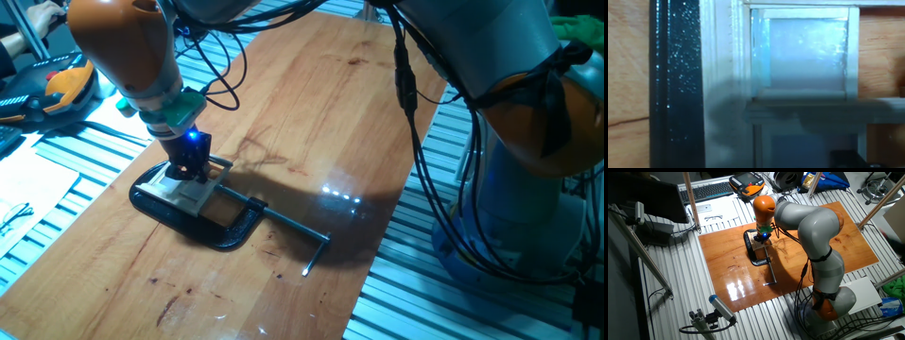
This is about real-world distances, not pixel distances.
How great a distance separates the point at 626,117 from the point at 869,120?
0.143 m

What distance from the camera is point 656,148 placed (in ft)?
0.727

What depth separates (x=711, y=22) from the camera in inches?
7.62

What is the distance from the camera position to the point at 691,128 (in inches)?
8.61

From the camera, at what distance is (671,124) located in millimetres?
219

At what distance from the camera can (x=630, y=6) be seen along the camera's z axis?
0.741ft

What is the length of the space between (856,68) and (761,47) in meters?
0.053

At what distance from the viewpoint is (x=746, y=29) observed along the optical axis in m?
0.202

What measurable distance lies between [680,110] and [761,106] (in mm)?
48

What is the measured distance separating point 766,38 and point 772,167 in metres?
0.072

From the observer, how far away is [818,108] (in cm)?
20.0

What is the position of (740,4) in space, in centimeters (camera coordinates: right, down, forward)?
(-0.9, -4.2, 19.8)

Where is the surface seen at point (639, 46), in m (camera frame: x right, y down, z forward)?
(-0.069, -0.022, 0.229)

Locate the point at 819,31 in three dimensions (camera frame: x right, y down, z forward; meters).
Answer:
(0.034, -0.029, 0.204)

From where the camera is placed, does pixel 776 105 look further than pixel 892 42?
No

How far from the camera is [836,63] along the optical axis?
0.206 m

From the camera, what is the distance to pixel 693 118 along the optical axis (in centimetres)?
21.8

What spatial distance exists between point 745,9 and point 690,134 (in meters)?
0.077

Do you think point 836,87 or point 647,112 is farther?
point 647,112

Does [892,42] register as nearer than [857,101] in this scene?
No

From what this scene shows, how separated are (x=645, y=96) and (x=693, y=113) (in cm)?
3.5
